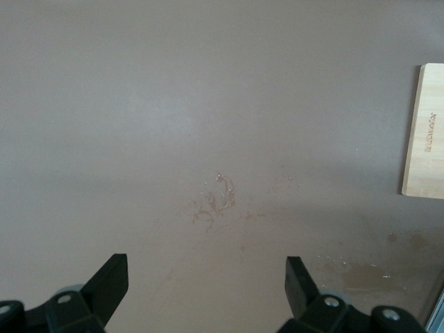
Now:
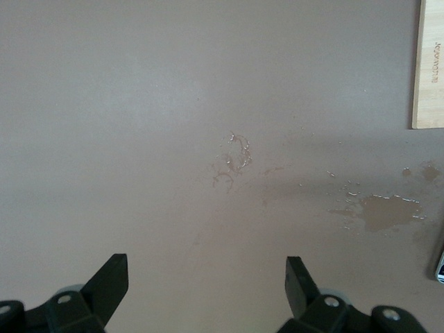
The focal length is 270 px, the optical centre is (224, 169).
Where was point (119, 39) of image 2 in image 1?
[121, 67]
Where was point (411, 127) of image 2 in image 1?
[400, 193]
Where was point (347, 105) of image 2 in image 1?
[338, 162]
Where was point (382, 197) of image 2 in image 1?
[364, 260]
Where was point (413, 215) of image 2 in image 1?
[396, 283]
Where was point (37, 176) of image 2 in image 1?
[21, 187]
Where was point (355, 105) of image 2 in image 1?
[345, 162]
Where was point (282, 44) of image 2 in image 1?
[279, 93]
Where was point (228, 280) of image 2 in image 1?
[195, 322]
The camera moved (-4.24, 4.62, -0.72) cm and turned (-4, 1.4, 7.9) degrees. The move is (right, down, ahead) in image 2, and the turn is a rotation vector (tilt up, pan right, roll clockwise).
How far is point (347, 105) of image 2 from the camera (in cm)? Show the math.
Match in image 1: (338, 162)
Lens distortion: small
Corrected for the turn = (338, 162) rotated by (4, -1.4, -7.9) degrees = (328, 128)
Shift in y = 128 − 105 = 23 px
Pixels from centre = 128 − 169 = -41 px
Depth = (focal length × move down − pixels from centre × move ahead) / shift = (270 × 4.62 − (-41) × (-0.72)) / 23 = (1247.4 − 29.52) / 23 = 1217.88 / 23 = 53.0 cm
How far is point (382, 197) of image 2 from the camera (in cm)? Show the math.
Match in image 1: (364, 260)
Lens distortion: small
Corrected for the turn = (364, 260) rotated by (4, -1.4, -7.9) degrees = (363, 220)
Shift in y = 220 − 197 = 23 px
Pixels from centre = 220 − 169 = 51 px
Depth = (focal length × move down − pixels from centre × move ahead) / shift = (270 × 4.62 − 51 × (-0.72)) / 23 = (1247.4 − (-36.72)) / 23 = 1284.12 / 23 = 55.8 cm
